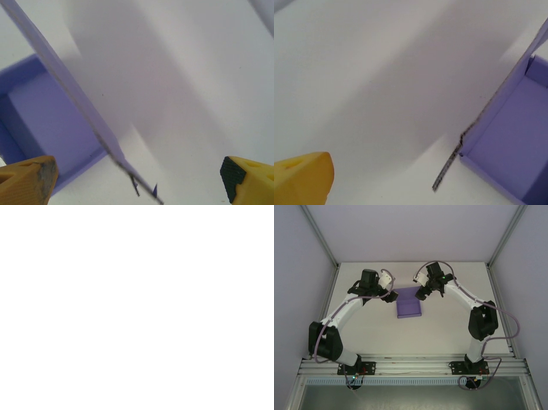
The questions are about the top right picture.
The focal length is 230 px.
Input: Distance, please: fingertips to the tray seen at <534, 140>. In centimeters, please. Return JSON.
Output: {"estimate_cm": 21.2}
